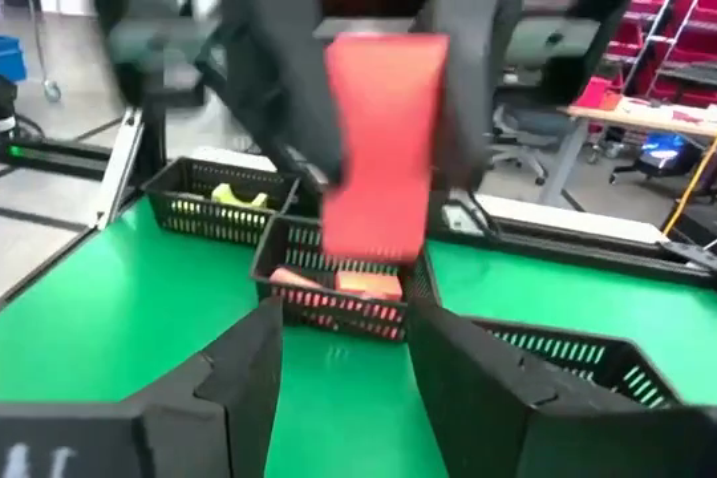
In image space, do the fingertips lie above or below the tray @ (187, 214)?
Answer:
below
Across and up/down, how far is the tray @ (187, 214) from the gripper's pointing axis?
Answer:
13.0cm left, then 7.4cm down
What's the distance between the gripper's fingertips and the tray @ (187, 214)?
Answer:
approx. 36.2cm
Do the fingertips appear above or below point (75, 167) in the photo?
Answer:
below
